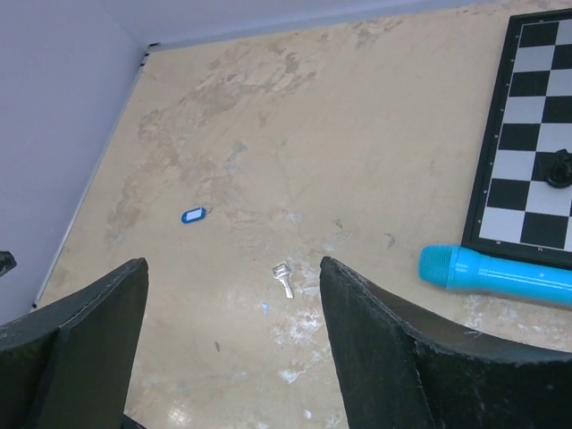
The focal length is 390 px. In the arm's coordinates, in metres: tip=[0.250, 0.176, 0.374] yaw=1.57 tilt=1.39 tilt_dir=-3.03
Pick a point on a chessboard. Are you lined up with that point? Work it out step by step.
Chessboard: pixel (535, 218)
Going straight down, the gripper lands at: (400, 395)
Error right in the picture ~ 0.172 m
Error up in the picture ~ 0.152 m
Picture right, in the arm's axes = (cos(yaw), sin(yaw)) = (cos(1.57), sin(1.57)) = (0.001, 1.000)
Picture up, in the arm's axes = (-sin(yaw), cos(yaw)) = (-1.000, 0.001)
Move = error right * picture right + error up * picture up = 0.172 * (0.001, 1.000) + 0.152 * (-1.000, 0.001) = (-0.152, 0.172) m
Target = tip + move = (0.250, 0.176) + (-0.152, 0.172) = (0.098, 0.348) m
Length of the move = sqrt((-0.152)**2 + 0.172**2) = 0.230 m
Lined up (within 0.02 m)? 0.230 >= 0.02, so no
